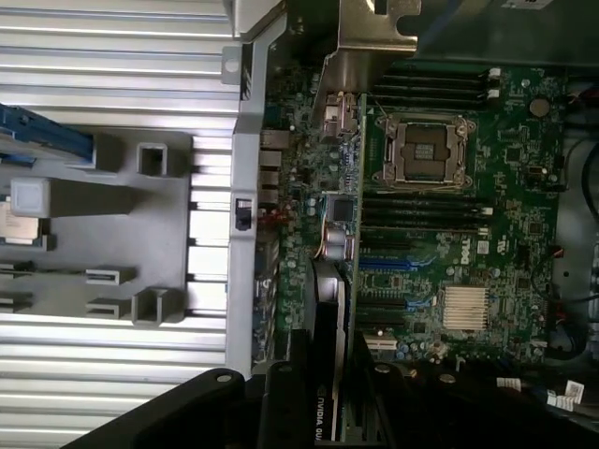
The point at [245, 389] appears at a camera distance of eleven centimetres.
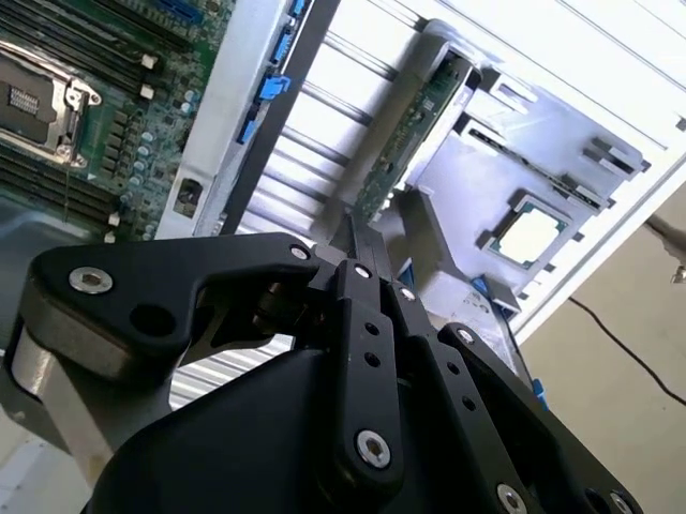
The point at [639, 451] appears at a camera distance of one hundred ninety-seven centimetres.
